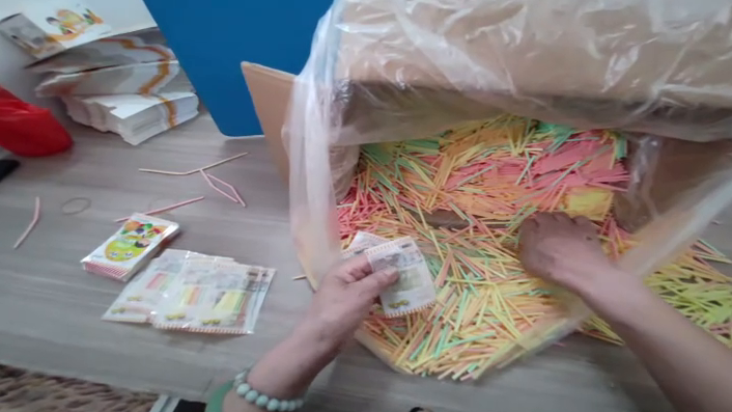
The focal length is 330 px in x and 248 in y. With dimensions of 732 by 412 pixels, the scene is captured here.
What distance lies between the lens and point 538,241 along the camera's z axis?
37.4 centimetres

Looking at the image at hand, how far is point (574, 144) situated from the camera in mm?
453

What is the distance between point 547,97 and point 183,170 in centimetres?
57.9

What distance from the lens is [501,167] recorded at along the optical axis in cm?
46.6

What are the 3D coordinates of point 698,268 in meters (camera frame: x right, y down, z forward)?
(0.460, 0.114, 0.435)

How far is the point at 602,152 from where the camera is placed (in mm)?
442

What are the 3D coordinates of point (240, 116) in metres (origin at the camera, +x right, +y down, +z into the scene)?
(-0.213, -0.202, 0.552)

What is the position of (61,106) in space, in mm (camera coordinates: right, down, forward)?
(-633, -276, 688)

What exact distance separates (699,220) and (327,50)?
17.08 inches

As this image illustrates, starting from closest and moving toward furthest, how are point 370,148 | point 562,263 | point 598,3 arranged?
1. point 598,3
2. point 562,263
3. point 370,148

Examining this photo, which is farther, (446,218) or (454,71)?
(446,218)

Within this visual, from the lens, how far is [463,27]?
0.245 metres

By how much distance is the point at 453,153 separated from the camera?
1.570ft

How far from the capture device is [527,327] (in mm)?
369

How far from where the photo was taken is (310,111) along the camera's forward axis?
0.302 metres

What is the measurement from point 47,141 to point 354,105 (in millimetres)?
645

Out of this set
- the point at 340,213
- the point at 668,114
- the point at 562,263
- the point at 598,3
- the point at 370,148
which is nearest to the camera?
the point at 598,3

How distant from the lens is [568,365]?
0.365 metres

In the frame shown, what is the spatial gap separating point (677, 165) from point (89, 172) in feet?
2.867

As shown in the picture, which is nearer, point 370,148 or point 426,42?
point 426,42

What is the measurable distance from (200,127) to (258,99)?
0.407 meters

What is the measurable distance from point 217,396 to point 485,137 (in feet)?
1.586

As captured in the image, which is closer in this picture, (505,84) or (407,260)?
(505,84)
